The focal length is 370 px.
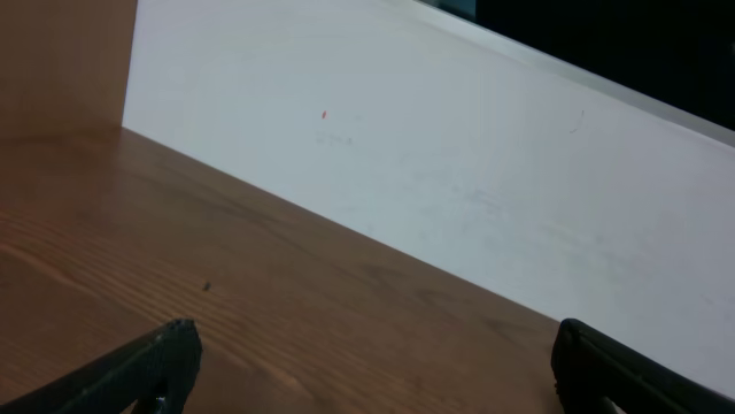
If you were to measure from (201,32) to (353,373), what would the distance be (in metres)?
0.560

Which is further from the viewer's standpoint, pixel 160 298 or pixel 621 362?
pixel 160 298

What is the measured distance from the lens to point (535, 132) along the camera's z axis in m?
0.550

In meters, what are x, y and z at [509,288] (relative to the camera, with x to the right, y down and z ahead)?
(0.239, 0.137, 0.640)

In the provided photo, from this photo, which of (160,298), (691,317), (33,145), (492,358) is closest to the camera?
(160,298)

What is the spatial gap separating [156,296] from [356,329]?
21.3 centimetres

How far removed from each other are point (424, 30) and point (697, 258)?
0.542 m

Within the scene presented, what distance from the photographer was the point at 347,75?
574 mm

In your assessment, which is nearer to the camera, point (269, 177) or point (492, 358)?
point (492, 358)

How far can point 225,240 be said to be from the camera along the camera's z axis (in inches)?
19.26

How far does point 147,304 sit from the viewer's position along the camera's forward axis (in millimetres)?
353

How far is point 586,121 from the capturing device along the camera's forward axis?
53.4cm

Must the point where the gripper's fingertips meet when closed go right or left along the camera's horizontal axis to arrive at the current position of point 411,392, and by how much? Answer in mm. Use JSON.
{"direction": "right", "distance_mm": 43}

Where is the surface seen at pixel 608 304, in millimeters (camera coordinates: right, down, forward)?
(397, 160, 617)

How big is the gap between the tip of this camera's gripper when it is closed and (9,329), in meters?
0.340

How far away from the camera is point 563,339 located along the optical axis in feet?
0.308

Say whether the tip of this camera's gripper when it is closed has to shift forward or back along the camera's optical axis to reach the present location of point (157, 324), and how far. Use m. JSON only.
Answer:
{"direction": "forward", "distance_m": 0.242}

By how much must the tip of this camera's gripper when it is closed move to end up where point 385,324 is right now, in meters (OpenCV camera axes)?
(0.019, 0.110, 0.366)

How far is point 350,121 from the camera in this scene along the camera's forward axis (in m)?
0.594

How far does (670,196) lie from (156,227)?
0.713 meters

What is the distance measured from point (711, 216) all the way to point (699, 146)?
0.360ft

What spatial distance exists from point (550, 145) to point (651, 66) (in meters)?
0.200

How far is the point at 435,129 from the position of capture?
57.4 cm

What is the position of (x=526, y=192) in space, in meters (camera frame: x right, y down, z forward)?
(0.243, -0.024, 0.580)

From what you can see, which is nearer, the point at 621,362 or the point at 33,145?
the point at 621,362

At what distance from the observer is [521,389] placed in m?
0.448

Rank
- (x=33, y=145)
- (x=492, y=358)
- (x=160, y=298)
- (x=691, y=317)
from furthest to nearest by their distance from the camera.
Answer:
1. (x=691, y=317)
2. (x=33, y=145)
3. (x=492, y=358)
4. (x=160, y=298)
